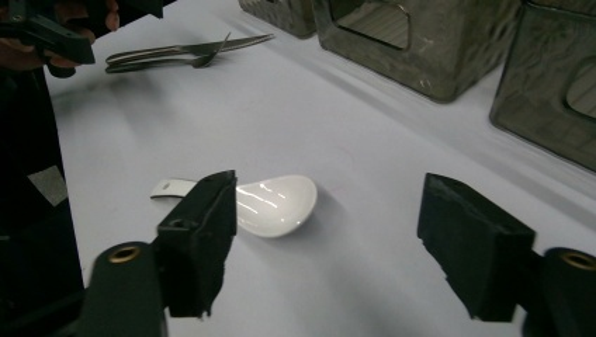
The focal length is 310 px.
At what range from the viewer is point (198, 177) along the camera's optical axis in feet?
0.763

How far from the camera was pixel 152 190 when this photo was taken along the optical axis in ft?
0.778

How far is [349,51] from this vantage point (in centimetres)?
26.8

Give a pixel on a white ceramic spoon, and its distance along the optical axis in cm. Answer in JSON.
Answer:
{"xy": [277, 204], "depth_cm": 18.3}

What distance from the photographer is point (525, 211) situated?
0.155m

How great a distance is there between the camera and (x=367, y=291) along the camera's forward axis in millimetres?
152

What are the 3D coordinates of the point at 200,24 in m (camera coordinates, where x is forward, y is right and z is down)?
(0.417, -0.134, -0.198)

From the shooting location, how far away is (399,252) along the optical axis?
16.0 cm

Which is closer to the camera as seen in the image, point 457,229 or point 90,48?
point 457,229

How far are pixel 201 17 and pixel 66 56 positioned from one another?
0.802ft

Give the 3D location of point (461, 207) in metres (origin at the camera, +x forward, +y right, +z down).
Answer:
(0.077, 0.041, 0.010)

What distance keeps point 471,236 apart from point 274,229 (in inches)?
4.45

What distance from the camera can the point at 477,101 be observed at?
0.210 m

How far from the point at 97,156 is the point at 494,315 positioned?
0.321 m

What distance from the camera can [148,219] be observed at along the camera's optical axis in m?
0.218

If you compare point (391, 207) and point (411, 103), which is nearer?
point (391, 207)

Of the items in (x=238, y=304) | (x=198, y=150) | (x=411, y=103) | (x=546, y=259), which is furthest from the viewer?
(x=198, y=150)
